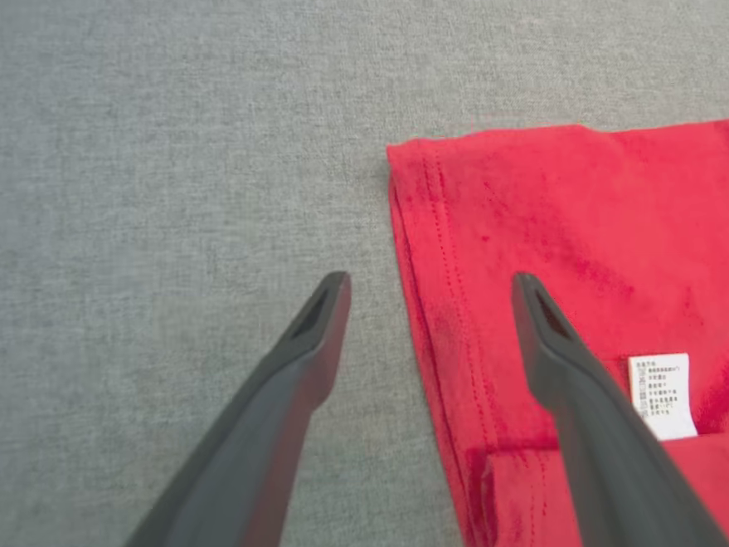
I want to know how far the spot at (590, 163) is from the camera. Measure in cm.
15.4 centimeters

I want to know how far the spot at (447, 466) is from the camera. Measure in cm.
13.7 centimeters

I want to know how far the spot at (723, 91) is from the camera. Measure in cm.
17.7 centimeters

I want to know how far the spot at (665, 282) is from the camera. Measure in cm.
14.8 centimeters

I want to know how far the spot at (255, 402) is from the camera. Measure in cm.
7.3 centimeters

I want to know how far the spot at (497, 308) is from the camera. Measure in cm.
14.6 centimeters

